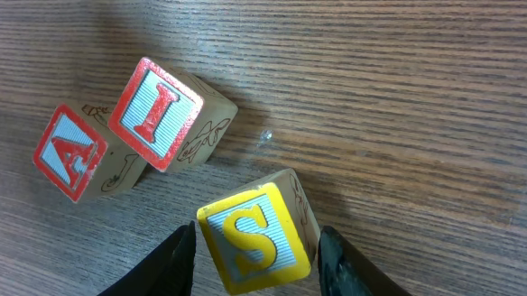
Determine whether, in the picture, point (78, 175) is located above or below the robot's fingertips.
Above.
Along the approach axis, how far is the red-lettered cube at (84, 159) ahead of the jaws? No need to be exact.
2 cm.
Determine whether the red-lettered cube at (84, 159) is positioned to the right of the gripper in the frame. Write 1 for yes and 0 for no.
0
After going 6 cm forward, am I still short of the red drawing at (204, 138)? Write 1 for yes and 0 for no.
0
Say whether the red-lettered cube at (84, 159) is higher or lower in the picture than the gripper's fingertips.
Higher.
